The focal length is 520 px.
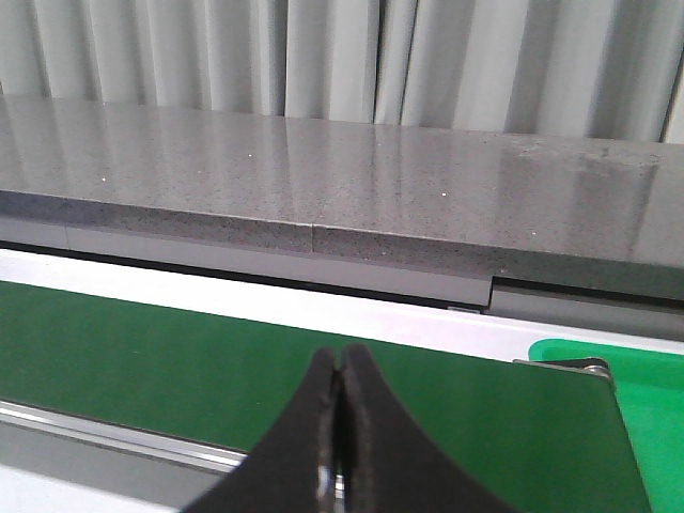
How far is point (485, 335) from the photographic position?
2.001 ft

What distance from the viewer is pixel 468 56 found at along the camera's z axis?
114.9 cm

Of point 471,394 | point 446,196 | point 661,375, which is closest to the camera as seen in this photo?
point 471,394

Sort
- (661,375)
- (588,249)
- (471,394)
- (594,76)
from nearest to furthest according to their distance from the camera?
(471,394)
(661,375)
(588,249)
(594,76)

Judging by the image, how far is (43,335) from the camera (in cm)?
47.4

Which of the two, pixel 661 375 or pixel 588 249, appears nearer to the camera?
pixel 661 375

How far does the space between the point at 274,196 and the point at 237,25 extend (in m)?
0.660

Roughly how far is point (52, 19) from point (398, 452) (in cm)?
156.0

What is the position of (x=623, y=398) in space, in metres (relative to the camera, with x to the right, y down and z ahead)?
(0.275, 0.149, 0.513)

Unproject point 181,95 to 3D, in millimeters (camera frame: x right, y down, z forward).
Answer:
(-398, -375, 1336)

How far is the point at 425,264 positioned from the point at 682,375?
0.280 m

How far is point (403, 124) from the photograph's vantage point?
1.196 m

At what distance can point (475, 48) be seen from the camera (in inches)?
44.68

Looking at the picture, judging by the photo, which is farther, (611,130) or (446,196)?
(611,130)

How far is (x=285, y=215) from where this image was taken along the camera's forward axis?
0.678 metres

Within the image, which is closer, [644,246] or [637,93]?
[644,246]

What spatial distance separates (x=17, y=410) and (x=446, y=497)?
42.4 cm

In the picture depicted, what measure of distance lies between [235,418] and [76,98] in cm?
127.6

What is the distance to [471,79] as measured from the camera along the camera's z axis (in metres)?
1.157

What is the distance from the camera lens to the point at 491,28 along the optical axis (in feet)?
3.595

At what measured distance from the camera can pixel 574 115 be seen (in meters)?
1.132

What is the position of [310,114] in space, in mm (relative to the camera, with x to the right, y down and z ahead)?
(-68, -310, 1264)

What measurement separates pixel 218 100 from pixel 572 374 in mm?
1087
